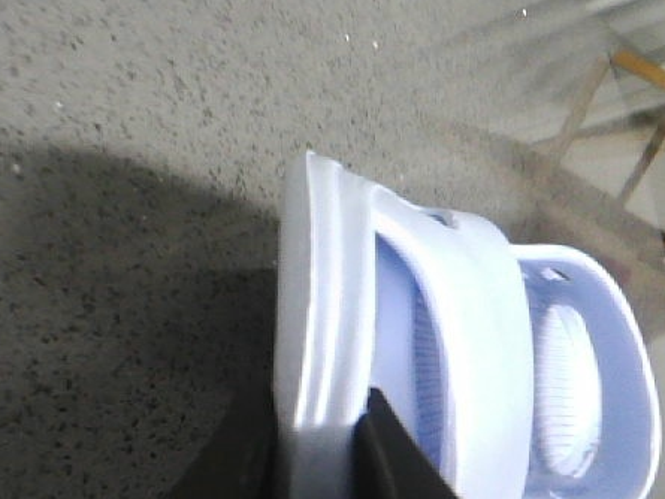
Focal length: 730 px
Q1. Give me the depth of point [413, 115]. No need to be exact.
A1. Roughly 0.41m

Q2. please estimate depth for point [381, 133]
No need to be exact.
A2. Roughly 0.38m

Q3. So is point [520, 419] further from the camera than 0.09m, would you say? Answer yes or no.
A3. Yes

Q4. From where this photo was taken, how far away is point [87, 106]? No need to be exact.
A4. Roughly 0.22m

Q5. Depth estimate for point [287, 419], please. No need to be exact.
A5. Roughly 0.10m

Q6. What is the true 3D distance from point [287, 419] to point [381, 133]? No need to be exact.
A6. Roughly 0.28m

Q7. How far is point [387, 383] from me, looking through this camera? No need to be exact.
A7. Roughly 0.18m

Q8. Find the depth of point [8, 359]. No need to be exact.
A8. Roughly 0.18m

